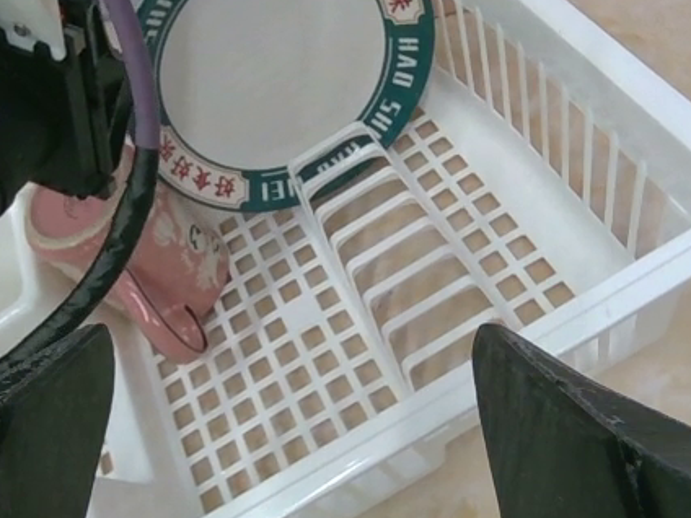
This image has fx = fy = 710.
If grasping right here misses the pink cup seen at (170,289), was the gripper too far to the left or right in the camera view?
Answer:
Right
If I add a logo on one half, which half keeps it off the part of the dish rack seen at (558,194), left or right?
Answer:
Left
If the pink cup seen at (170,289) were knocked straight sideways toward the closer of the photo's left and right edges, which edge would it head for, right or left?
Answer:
Left
